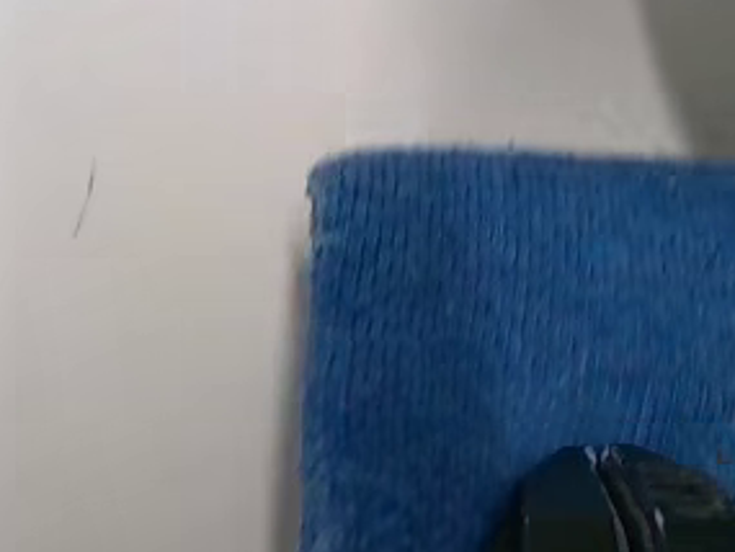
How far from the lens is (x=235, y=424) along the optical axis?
123 millimetres

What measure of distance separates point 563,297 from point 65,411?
6.2cm

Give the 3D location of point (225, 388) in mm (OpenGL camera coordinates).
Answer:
(-17, -14, -126)

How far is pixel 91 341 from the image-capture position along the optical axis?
0.429ft

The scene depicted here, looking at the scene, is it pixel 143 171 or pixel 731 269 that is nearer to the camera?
pixel 731 269

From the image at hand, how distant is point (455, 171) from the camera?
0.11 meters

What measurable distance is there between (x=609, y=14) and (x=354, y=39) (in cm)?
3.9

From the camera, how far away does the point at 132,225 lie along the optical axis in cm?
14.0

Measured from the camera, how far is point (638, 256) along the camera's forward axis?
4.18 inches

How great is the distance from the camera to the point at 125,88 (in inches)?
6.08

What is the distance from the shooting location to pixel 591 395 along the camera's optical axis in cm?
9.7

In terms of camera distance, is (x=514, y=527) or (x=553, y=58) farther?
(x=553, y=58)

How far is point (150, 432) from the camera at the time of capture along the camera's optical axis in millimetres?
123

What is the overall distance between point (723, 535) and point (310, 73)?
0.10m

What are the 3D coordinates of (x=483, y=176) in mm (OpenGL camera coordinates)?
(13, 11, -112)

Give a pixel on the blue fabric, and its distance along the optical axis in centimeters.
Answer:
(460,357), 9.9 centimeters

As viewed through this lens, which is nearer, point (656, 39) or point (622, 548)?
point (622, 548)
